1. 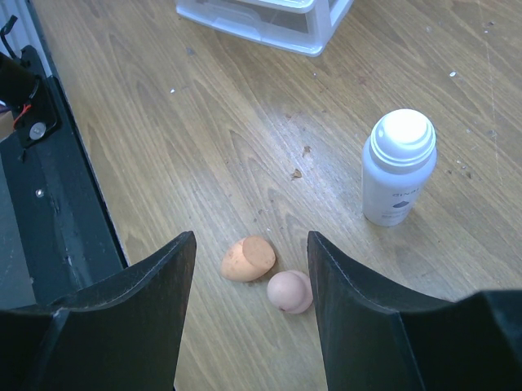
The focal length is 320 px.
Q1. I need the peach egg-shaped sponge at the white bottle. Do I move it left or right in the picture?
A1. Right

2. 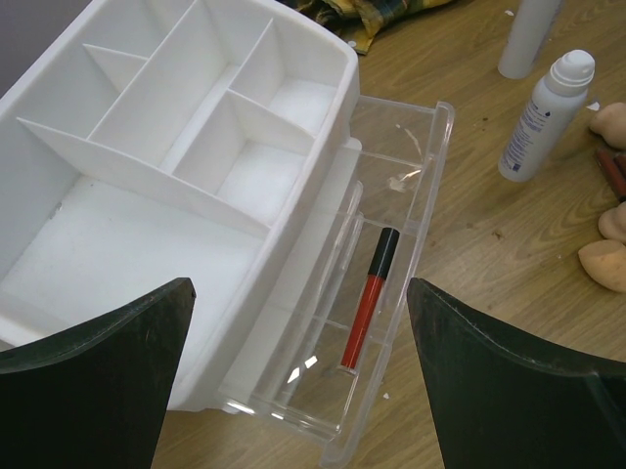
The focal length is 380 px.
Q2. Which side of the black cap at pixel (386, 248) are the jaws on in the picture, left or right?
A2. Left

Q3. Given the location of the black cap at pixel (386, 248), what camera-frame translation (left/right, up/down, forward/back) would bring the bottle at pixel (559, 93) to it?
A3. 165mm left, 134mm down and 67mm back

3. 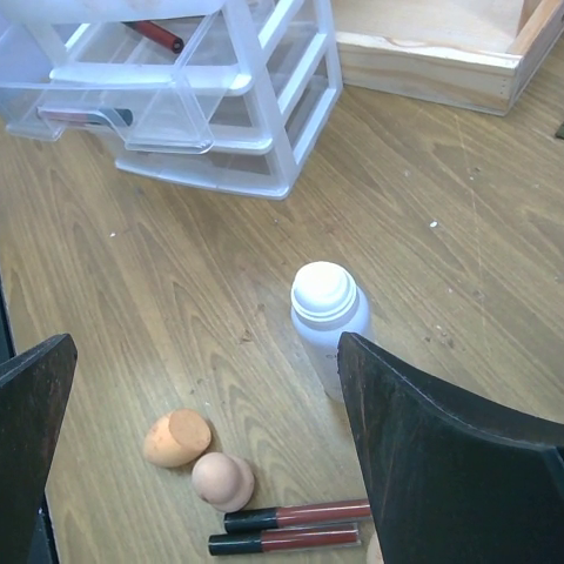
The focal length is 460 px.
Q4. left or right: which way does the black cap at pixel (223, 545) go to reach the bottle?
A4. Right

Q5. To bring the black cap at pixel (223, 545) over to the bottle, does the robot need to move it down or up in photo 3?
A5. Up

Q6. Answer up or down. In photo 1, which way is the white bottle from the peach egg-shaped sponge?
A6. Up

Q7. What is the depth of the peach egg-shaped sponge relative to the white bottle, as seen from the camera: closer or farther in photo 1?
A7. Farther

